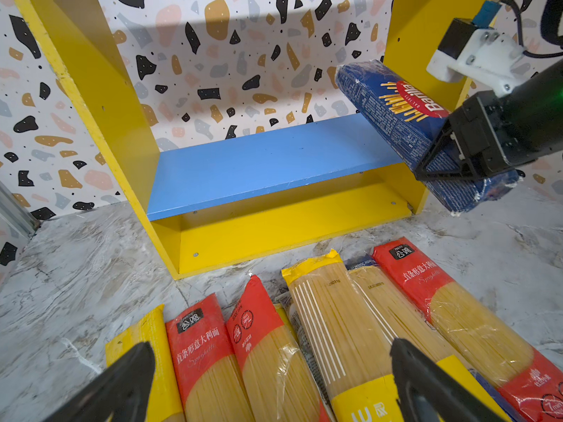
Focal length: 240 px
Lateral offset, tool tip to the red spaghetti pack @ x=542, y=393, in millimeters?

286 millimeters to the right.

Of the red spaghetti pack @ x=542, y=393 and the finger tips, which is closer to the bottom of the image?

The red spaghetti pack @ x=542, y=393 is closer to the bottom edge than the finger tips.

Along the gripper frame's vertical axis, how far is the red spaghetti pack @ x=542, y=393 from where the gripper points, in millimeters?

Shift 174 millimeters down.

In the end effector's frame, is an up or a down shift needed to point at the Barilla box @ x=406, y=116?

It's up.

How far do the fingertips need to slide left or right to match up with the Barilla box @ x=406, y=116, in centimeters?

16.9 centimeters to the right, more or less.

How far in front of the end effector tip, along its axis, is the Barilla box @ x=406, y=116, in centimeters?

Estimated 25.5 centimeters.

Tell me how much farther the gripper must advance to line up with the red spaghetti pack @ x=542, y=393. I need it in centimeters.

8.3 centimeters ahead.

